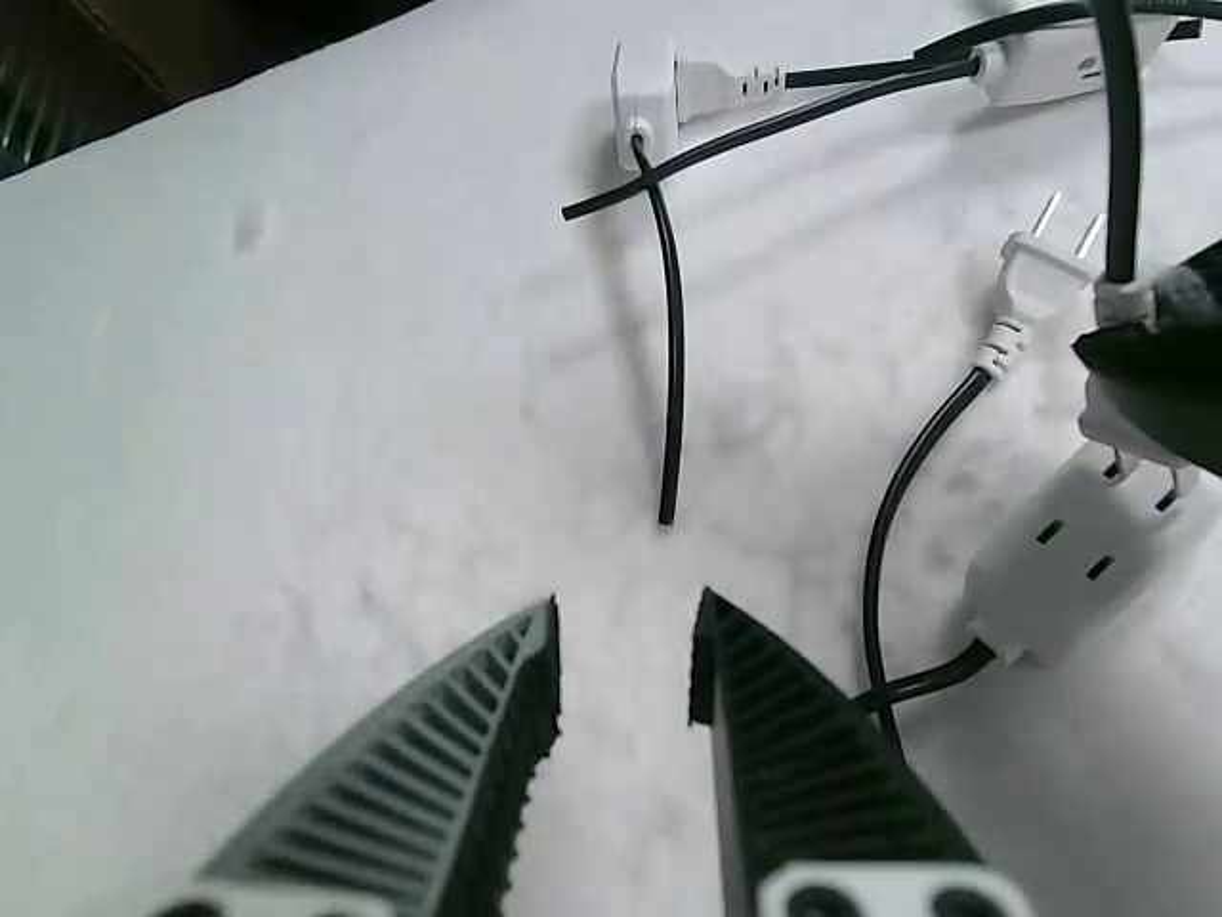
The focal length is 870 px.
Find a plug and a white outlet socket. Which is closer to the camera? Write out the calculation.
Plug: pixel (1045, 276), depth: about 21.5 cm
White outlet socket: pixel (1114, 526), depth: about 17.2 cm
Comparison: 17.2 < 21.5
Answer: white outlet socket
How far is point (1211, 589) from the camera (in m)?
0.177
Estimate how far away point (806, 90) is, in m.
0.258
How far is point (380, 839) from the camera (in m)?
0.085
